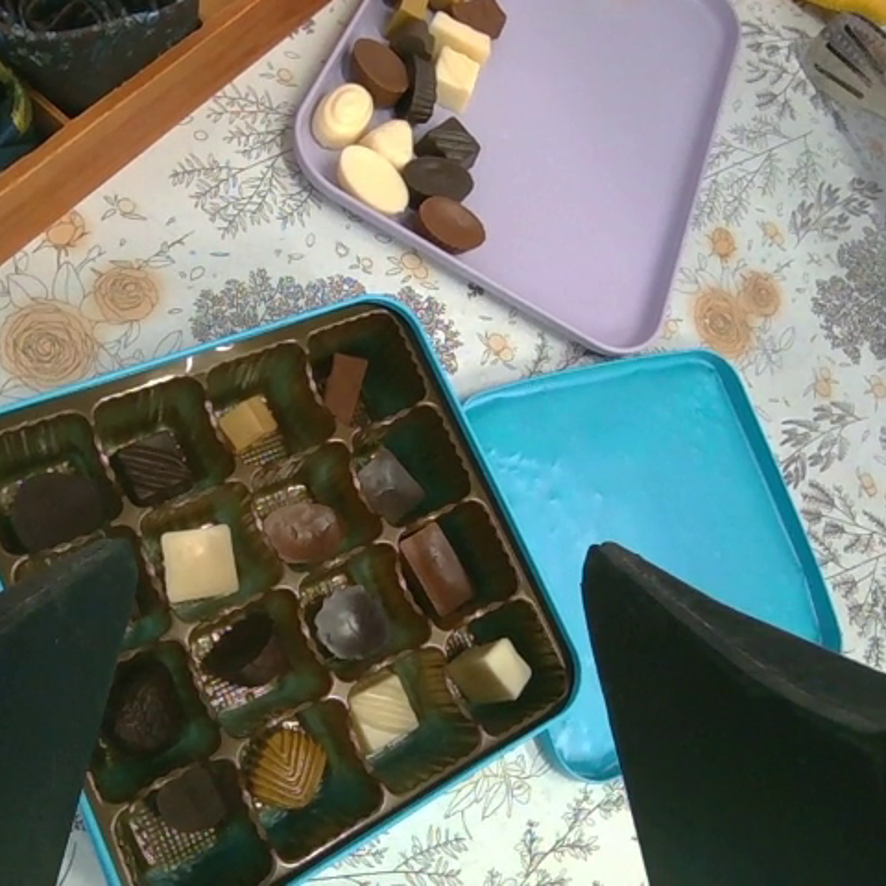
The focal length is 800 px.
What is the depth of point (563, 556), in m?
0.380
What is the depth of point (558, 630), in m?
0.309
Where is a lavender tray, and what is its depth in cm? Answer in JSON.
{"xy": [591, 115], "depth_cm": 46.9}
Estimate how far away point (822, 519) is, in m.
0.445
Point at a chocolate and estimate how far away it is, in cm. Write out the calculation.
Location: (150, 462)
Endpoints: (124, 484), (184, 455)
Apparent size = √((184 - 124)² + (484 - 455)²) = 67 px
True size ≈ 2.5 cm
Distance from the camera = focal length · true size / apparent size = 800 · 2.5 / 67 = 29.9 cm
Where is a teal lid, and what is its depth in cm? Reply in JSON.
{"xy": [622, 447], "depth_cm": 40.8}
